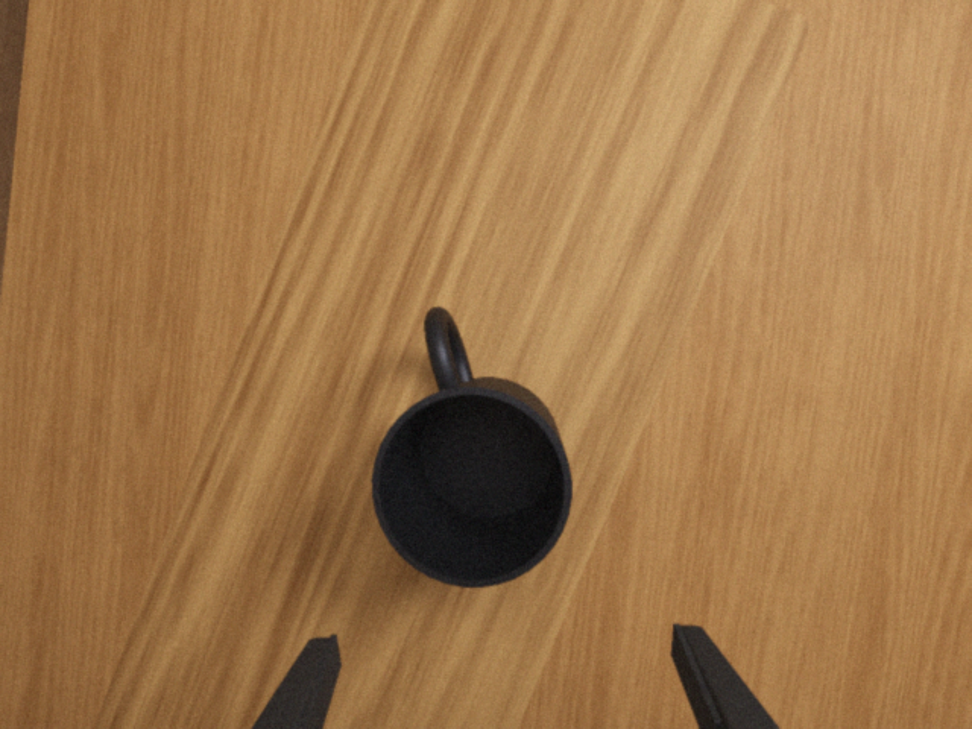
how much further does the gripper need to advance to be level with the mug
Around 17.4 cm to go.
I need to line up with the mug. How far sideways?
Around 1.2 cm to the left.
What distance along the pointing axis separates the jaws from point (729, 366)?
Estimated 18.5 cm.
